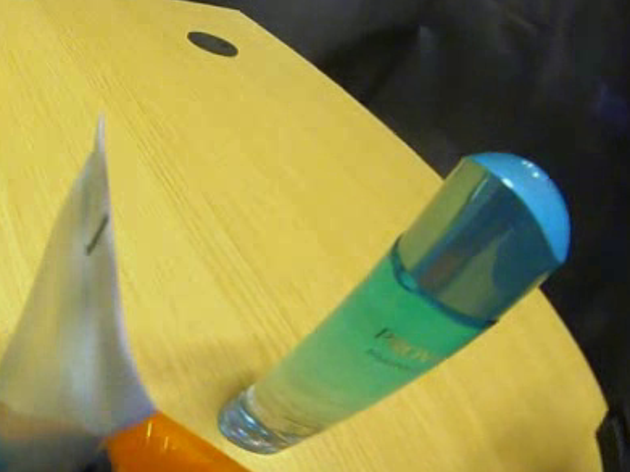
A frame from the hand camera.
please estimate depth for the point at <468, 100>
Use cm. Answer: 72.3 cm.
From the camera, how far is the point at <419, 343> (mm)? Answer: 134 mm.
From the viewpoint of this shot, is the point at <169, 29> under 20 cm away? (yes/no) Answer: No.
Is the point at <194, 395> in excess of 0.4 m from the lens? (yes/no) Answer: No.
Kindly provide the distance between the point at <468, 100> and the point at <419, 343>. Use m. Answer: 0.667 m.
